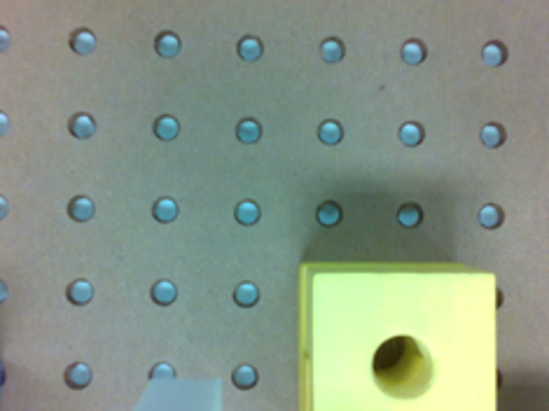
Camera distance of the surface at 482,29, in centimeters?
Its depth is about 22.0 cm.
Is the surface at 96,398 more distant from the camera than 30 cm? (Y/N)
N.
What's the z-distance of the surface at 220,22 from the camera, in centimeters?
21.4 cm from the camera.
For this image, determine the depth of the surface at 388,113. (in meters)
0.218 m from the camera.
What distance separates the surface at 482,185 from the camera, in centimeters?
Close to 22.0 cm.
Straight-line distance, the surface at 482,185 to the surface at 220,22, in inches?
approx 3.7 in
